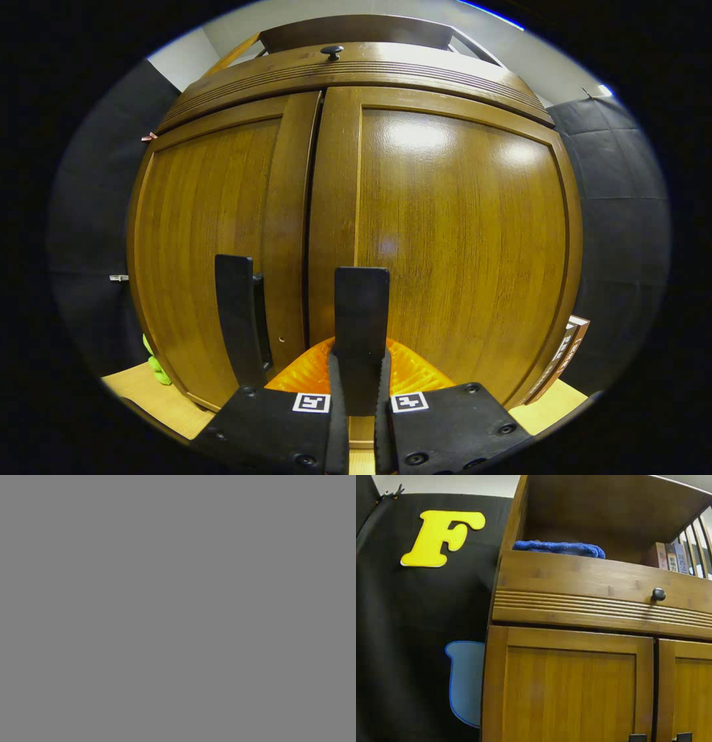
| point (x=411, y=628) depth (from camera) | 84.1 centimeters |
| point (x=662, y=596) depth (from camera) | 44.8 centimeters |
| point (x=547, y=500) depth (from camera) | 85.6 centimeters |
| point (x=439, y=514) depth (from camera) | 104.1 centimeters |
| point (x=510, y=601) depth (from camera) | 45.2 centimeters |
| point (x=704, y=531) depth (from camera) | 73.8 centimeters |
| viewer distance to point (x=680, y=637) | 44.4 centimeters |
